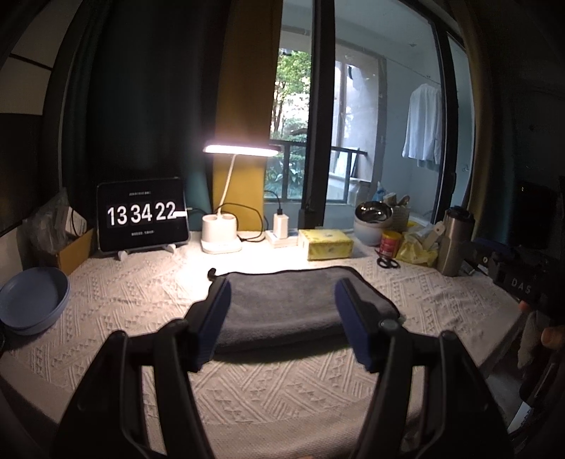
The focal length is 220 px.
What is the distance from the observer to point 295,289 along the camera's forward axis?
38.1 centimetres

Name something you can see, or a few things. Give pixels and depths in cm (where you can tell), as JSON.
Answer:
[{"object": "dark grey towel", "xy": [283, 307], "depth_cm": 32.9}, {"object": "lit desk lamp", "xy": [220, 231], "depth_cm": 54.0}, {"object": "tablet clock", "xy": [141, 215], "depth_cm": 46.3}, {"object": "blue plate", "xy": [32, 300]}, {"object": "white patterned tablecloth", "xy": [275, 392], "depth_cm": 18.9}, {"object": "yellow tissue pack", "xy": [327, 244], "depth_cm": 50.7}]

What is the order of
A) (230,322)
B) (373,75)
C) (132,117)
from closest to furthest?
(230,322)
(132,117)
(373,75)

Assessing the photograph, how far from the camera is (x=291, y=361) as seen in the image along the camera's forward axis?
235mm

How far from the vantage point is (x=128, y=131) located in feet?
1.412

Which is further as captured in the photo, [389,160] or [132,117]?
[389,160]

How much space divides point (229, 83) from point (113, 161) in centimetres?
37.9

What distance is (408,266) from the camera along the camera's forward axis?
48.3 centimetres

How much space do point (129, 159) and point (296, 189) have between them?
2203mm

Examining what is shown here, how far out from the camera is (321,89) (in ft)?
2.072

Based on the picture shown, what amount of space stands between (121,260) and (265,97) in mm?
526

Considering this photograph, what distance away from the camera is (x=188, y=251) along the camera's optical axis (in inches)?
19.59

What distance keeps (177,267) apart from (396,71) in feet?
9.459

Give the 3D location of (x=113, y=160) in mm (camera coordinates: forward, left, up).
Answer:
(445, 463, 186)

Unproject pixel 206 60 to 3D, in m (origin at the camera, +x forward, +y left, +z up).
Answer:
(0.396, 0.186, 0.418)

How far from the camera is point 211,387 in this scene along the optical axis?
184 millimetres

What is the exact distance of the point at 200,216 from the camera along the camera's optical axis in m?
0.580

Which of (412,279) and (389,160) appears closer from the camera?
(412,279)
